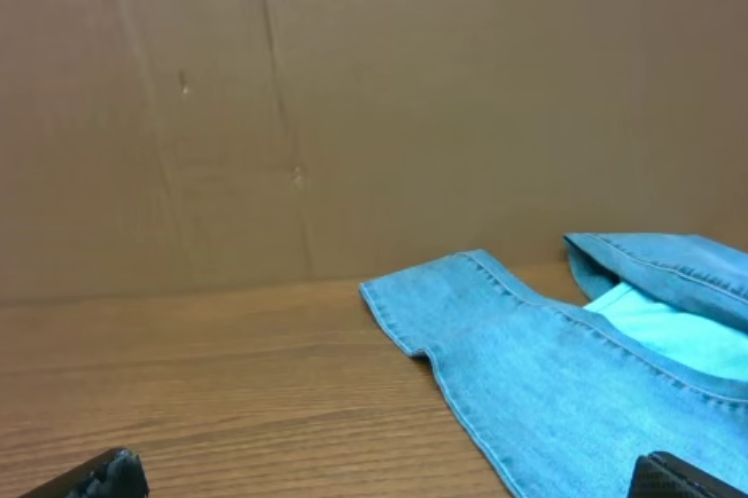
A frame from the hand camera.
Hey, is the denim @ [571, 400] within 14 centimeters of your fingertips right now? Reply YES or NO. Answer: NO
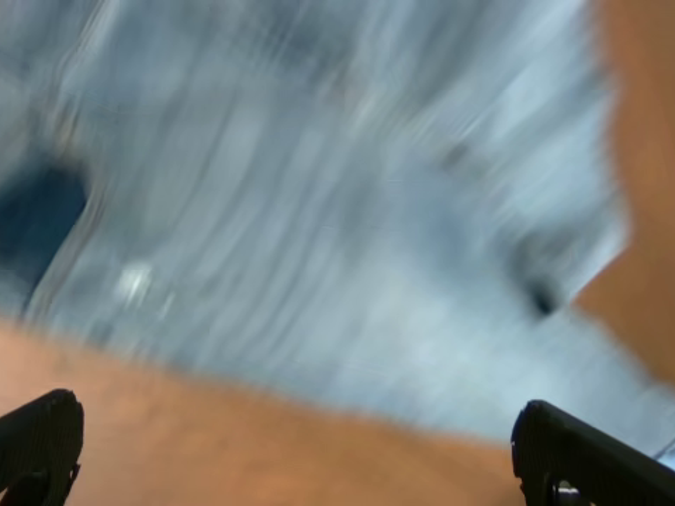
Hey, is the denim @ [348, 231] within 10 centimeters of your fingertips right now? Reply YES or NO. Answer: NO
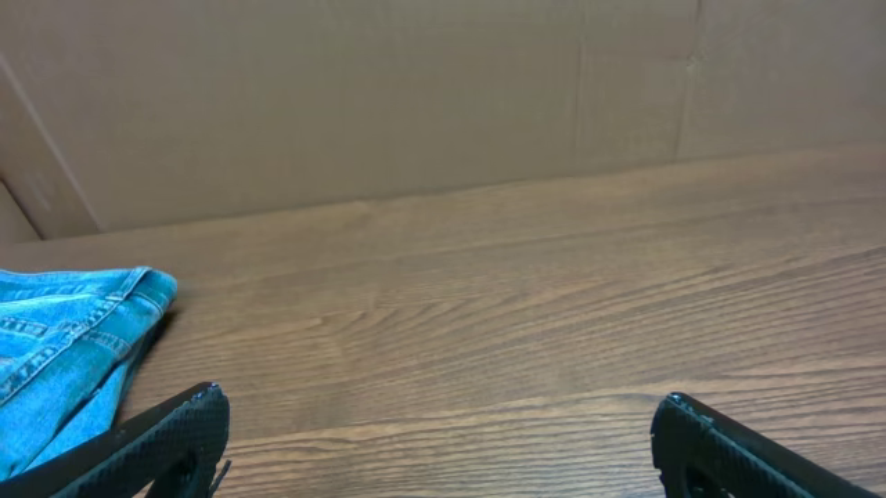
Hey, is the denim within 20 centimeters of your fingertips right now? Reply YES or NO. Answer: NO
